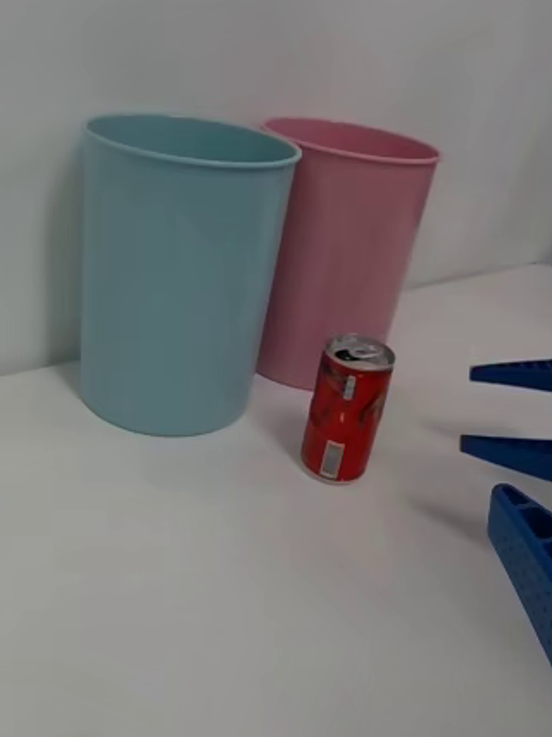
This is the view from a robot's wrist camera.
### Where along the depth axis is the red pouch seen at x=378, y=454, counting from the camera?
This image doesn't seem to have a red pouch in it.

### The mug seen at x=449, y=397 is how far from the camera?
I don't see the mug anywhere in the frame.

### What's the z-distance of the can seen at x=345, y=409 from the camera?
18.9 inches

